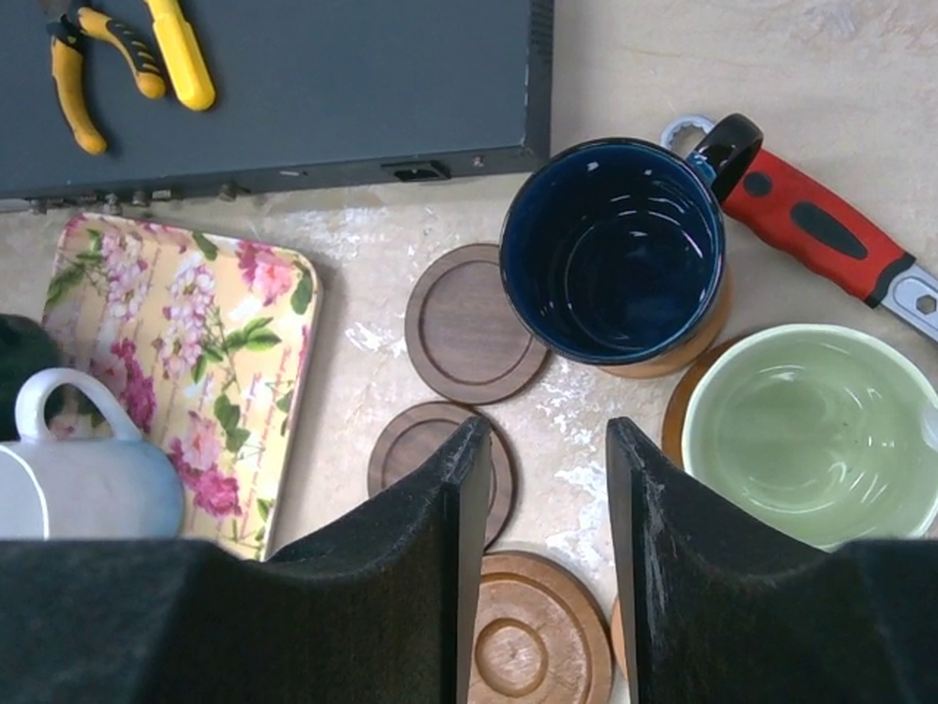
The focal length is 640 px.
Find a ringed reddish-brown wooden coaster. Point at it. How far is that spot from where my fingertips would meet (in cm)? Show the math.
Where the fingertips would meet: pixel (547, 427), depth ~ 15.0 cm
Ringed reddish-brown wooden coaster: pixel (475, 352), depth ~ 35.2 cm
Ahead = object depth - fingertip depth = 35.2 - 15.0 = 20.2 cm
Right of the fingertips ~ -4.2 cm
Down from the fingertips ~ -2.1 cm
Straight-line distance = sqrt(ahead**2 + right**2 + down**2) = sqrt(20.2**2 + (-4.2)**2 + (-2.1)**2) = 20.7 cm
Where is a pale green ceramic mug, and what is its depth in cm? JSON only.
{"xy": [815, 439], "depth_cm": 29.7}
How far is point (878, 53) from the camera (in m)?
0.310
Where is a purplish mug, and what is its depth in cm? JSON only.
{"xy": [43, 487], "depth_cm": 31.7}
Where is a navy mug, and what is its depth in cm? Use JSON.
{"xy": [617, 289], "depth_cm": 33.1}
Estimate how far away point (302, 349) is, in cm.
37.4
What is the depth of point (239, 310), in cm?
40.0
